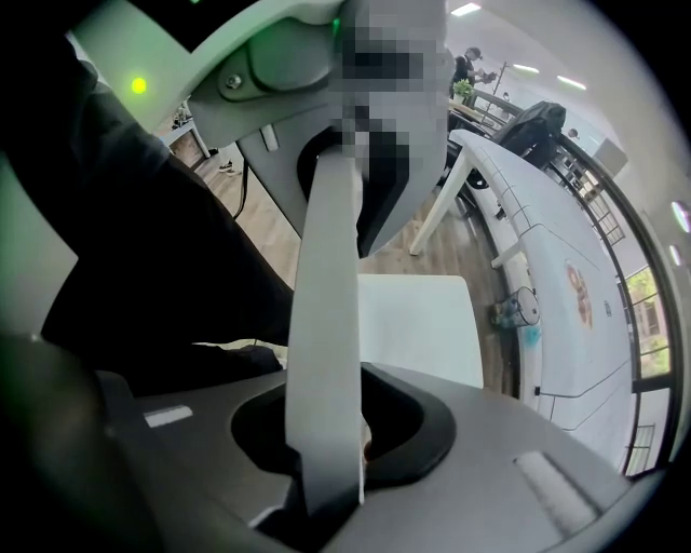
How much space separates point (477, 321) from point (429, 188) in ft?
3.73

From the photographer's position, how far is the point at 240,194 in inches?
49.93

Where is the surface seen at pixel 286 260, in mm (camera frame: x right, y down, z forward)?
(-363, -122, 984)

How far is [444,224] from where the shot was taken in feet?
3.76

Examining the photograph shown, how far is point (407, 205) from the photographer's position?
0.09 meters

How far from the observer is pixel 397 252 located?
3.365 ft

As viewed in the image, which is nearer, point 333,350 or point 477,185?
point 333,350

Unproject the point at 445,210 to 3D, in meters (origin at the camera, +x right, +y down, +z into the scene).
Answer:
(0.464, -0.324, 0.649)

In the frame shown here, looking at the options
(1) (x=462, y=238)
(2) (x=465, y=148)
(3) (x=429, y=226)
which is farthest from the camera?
(1) (x=462, y=238)

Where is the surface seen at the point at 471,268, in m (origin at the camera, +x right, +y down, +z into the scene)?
(0.896, -0.085, 0.987)

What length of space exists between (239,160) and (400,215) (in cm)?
213.1

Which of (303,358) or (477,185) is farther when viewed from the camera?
(477,185)

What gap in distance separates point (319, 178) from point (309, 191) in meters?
0.02

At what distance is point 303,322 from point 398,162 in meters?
0.08

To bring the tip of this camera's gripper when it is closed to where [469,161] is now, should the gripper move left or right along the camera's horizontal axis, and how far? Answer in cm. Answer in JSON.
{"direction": "right", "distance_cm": 44.7}

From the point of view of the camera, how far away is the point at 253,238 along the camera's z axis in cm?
105.5

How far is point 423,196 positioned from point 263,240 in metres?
1.16

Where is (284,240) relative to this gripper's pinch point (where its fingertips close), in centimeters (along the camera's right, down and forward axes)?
(-39.9, -32.3, 93.9)

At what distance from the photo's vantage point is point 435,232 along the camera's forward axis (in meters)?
1.10

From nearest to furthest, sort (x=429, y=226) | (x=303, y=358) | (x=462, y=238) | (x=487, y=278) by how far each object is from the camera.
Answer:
(x=303, y=358) → (x=429, y=226) → (x=487, y=278) → (x=462, y=238)

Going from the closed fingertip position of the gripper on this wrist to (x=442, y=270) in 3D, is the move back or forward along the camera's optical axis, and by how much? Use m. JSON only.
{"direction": "forward", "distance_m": 0.869}

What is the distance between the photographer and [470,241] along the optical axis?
42.73 inches

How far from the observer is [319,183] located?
0.210 feet

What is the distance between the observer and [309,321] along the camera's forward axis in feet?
0.16

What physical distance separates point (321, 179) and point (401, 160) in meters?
0.04

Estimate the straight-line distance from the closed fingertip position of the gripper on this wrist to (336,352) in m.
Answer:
0.07

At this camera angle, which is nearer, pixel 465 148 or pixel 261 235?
pixel 465 148
